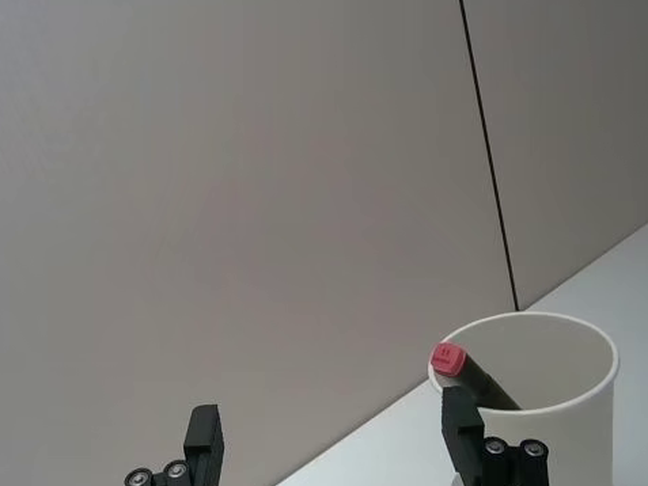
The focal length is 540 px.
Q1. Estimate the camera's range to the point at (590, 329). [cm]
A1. Around 27.9 cm.

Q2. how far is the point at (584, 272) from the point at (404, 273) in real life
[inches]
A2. Around 9.6 in.

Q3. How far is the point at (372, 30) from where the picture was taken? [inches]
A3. Around 15.3 in.

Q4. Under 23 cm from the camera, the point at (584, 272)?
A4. Nope.

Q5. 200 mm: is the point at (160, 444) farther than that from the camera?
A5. Yep.

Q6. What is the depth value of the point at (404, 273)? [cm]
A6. Around 43.8 cm.

